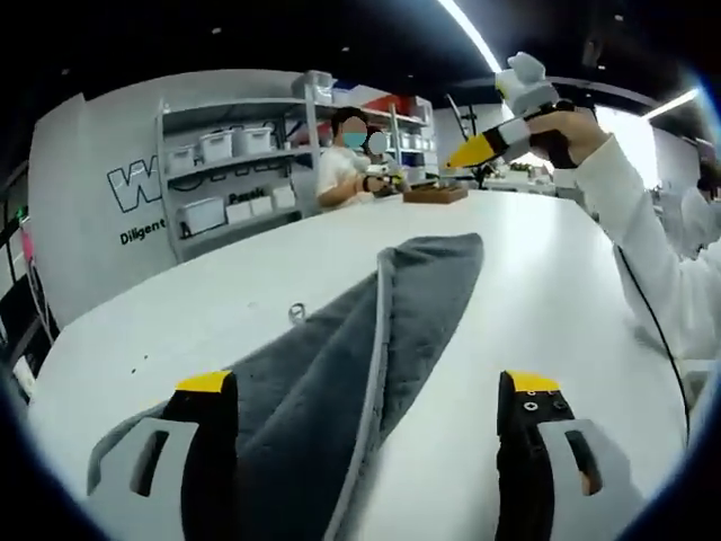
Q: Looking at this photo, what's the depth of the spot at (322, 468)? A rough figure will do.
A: About 114 millimeters
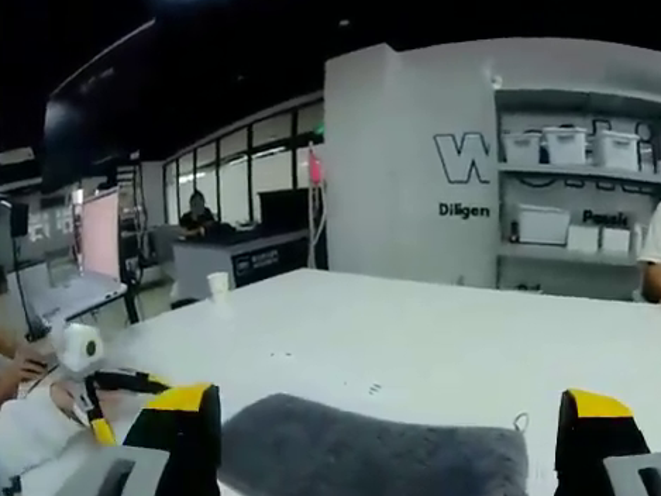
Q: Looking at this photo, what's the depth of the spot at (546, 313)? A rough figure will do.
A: About 624 millimeters
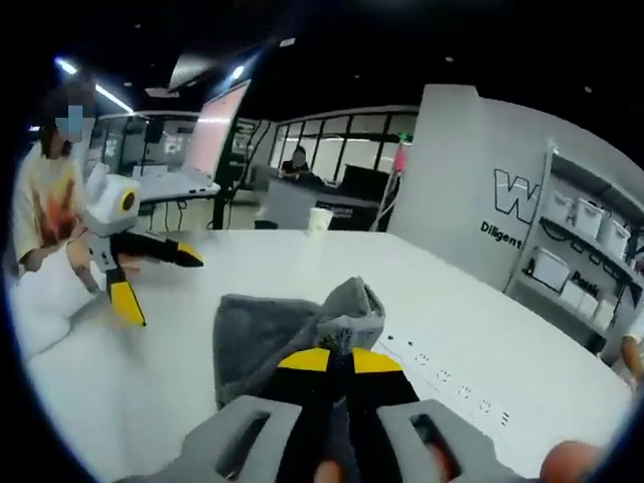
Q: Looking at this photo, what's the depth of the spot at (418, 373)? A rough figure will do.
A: About 243 millimeters
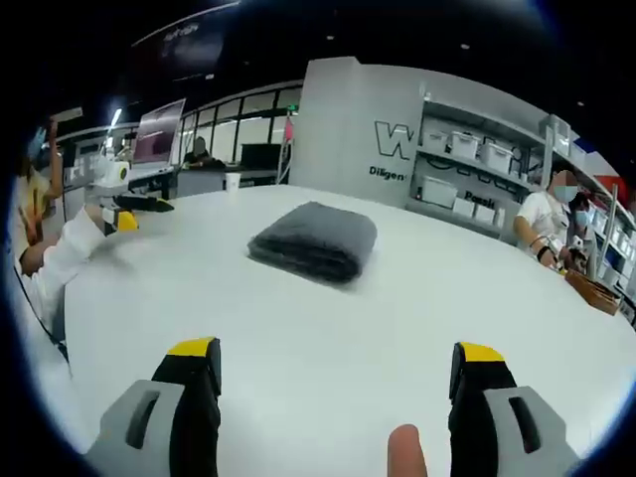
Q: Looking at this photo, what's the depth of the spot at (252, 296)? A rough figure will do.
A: About 247 millimeters
